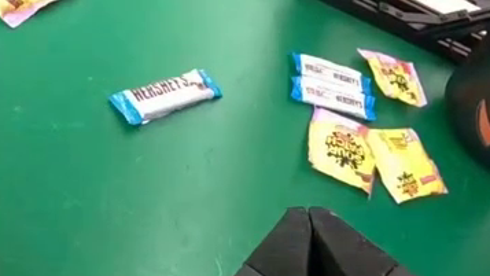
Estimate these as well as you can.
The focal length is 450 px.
**To blur out the yellow packet at (339, 154) for privacy, which half of the image can stay sharp, left or right?**
Left

**To set a cup down right next to the yellow packet at (339, 154), which side of the image should it go on, left or right?**
Right

